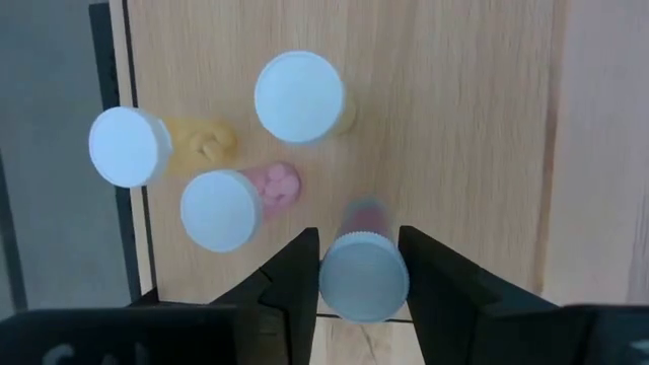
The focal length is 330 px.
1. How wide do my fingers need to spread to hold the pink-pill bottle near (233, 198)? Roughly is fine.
2 centimetres
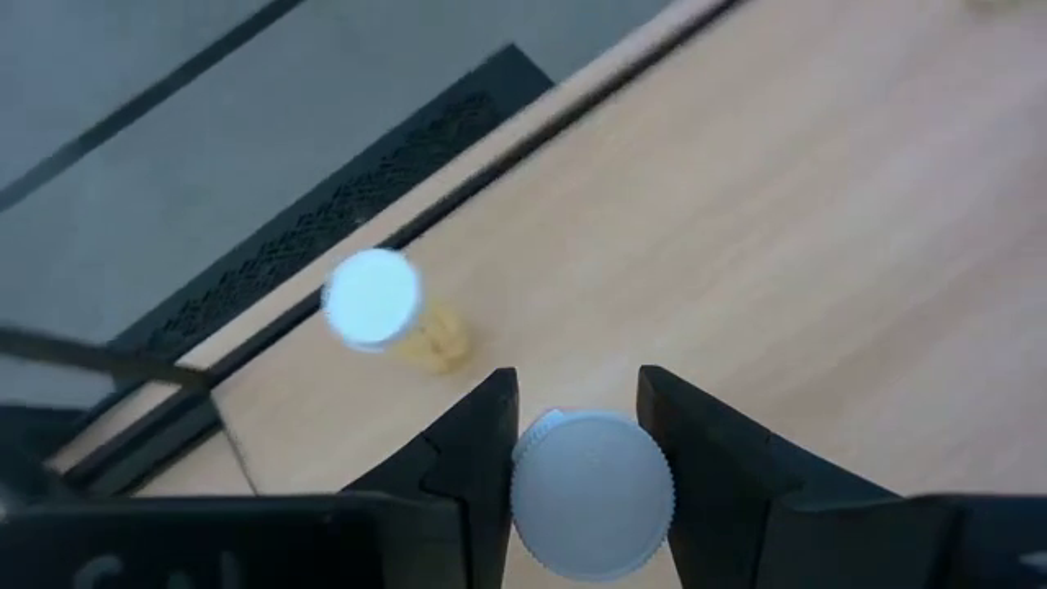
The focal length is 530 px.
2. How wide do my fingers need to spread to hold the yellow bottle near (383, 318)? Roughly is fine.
2 centimetres
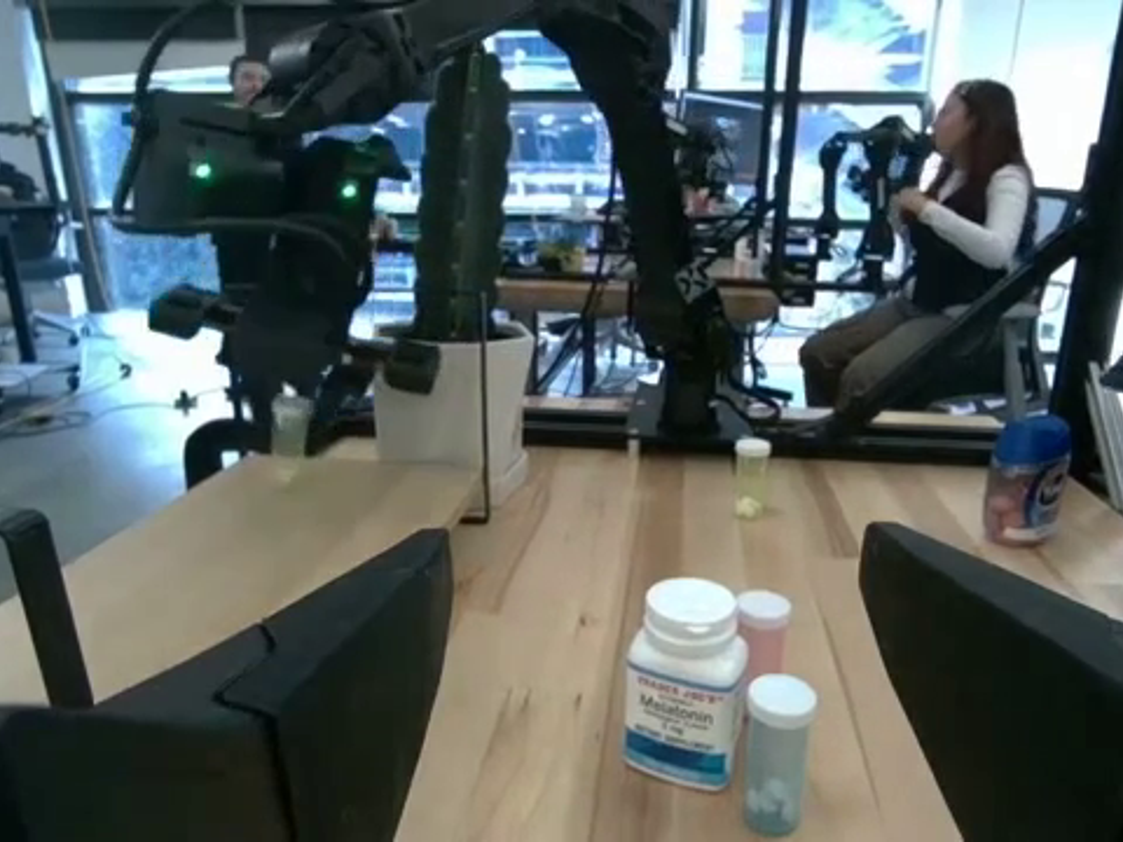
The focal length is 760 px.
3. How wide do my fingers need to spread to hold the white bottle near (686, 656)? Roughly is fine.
5 centimetres
